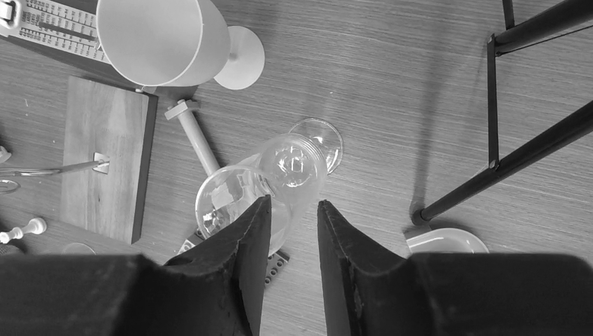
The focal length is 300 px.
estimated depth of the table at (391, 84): 34 cm
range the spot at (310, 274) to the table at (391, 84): 26 cm
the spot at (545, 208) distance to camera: 34 cm
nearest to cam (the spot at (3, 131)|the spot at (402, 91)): the spot at (402, 91)
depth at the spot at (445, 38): 33 cm
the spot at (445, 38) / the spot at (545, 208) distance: 22 cm
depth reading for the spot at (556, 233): 34 cm
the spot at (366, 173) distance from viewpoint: 37 cm
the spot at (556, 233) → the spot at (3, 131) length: 76 cm
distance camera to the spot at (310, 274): 41 cm
